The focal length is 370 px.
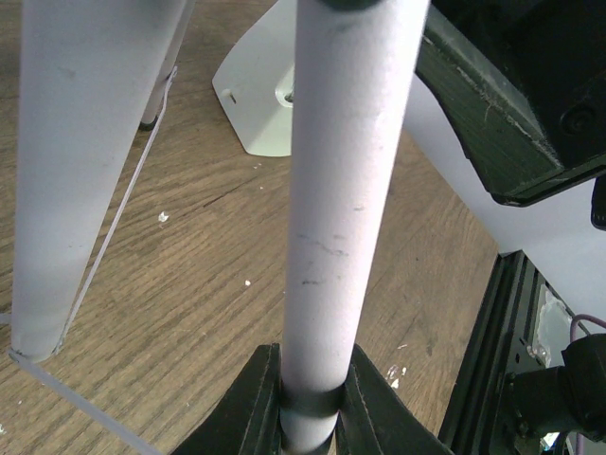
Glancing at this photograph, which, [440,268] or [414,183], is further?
[414,183]

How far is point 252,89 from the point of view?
35.9cm

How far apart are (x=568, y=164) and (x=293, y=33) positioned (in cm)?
28.5

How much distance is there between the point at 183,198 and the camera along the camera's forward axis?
1.020 feet

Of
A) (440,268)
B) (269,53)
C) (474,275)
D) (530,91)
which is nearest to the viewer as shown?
(530,91)

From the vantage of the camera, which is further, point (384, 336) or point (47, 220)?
point (384, 336)

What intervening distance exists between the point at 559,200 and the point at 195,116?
0.573 m

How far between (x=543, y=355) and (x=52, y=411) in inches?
22.48

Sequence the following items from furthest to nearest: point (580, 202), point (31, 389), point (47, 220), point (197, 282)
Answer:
point (580, 202) → point (197, 282) → point (31, 389) → point (47, 220)

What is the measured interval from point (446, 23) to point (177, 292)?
9.63 inches

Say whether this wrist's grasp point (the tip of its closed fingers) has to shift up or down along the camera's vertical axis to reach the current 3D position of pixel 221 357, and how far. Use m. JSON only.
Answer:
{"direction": "down", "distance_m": 0.056}

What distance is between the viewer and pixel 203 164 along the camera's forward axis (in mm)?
340

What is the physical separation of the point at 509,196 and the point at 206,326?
0.220m

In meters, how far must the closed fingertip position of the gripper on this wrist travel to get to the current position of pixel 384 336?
0.292

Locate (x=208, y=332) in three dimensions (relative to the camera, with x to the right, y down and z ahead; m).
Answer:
(-0.071, 0.074, 0.269)

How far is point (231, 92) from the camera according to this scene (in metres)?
0.378

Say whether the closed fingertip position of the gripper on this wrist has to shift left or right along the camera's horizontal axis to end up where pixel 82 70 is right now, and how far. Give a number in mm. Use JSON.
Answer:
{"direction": "left", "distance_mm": 34}

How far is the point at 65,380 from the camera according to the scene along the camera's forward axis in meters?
0.208

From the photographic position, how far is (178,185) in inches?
12.37

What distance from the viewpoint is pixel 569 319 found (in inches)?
24.61

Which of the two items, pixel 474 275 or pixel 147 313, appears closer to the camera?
pixel 147 313

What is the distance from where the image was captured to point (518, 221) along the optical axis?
0.644 meters

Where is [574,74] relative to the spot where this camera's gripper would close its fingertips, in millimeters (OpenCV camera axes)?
(74, -78, 7)

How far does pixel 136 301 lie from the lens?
250 millimetres

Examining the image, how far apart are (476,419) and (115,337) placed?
14.06 inches

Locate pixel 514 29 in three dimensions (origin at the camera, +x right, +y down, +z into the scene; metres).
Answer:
(0.062, -0.060, 0.109)

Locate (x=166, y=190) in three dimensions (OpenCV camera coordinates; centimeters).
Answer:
(-11.6, -3.3, 30.5)
